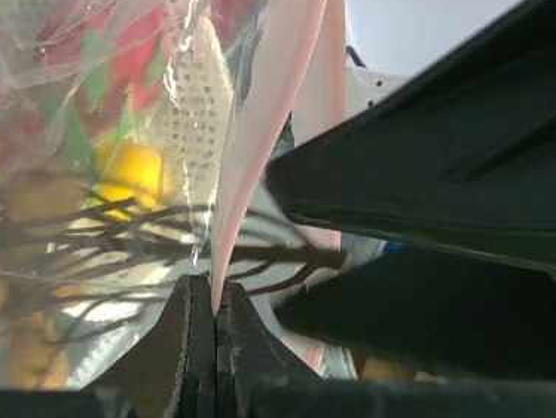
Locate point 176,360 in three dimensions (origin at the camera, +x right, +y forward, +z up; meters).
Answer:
(-0.015, 0.086, -0.023)

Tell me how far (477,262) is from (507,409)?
5.55 inches

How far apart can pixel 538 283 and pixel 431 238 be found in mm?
74

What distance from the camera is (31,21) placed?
339 mm

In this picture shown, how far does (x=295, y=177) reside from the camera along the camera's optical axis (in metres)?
0.12

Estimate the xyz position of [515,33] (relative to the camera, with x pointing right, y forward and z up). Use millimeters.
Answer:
(48, 122, 36)

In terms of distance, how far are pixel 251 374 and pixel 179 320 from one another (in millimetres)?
28

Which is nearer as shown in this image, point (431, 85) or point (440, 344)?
point (431, 85)

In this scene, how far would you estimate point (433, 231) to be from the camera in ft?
0.35

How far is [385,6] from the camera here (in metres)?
0.83

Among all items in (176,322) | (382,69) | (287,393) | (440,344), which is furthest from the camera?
(382,69)

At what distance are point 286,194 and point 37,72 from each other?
280 millimetres

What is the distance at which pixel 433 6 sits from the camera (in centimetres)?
80.7

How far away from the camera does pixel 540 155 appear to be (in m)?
0.11

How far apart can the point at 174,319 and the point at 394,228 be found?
4.3 cm

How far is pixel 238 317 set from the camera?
0.11m

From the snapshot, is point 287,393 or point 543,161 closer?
point 287,393

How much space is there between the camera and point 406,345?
6.05 inches

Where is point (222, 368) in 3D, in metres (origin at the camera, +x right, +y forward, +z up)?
(-0.008, 0.085, -0.023)

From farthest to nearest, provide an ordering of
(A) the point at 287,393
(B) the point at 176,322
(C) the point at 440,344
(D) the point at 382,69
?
(D) the point at 382,69 → (C) the point at 440,344 → (B) the point at 176,322 → (A) the point at 287,393

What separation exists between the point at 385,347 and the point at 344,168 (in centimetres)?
6.0

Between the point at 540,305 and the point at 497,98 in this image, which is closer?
the point at 497,98

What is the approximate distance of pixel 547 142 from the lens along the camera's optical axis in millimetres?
114
